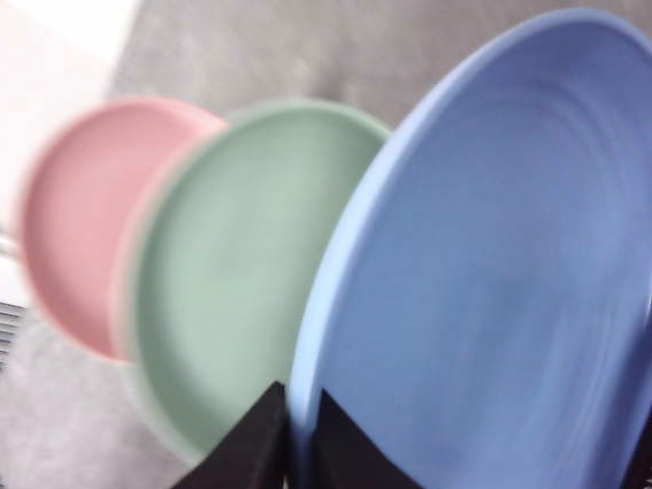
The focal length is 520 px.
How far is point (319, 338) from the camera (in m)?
0.104
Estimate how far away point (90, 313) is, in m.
0.391
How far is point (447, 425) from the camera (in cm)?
17.0
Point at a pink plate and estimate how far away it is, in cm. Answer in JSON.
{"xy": [89, 184], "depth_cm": 37.9}
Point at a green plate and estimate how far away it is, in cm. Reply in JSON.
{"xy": [236, 236], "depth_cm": 26.1}
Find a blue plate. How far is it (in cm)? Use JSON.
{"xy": [474, 327], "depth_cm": 16.9}
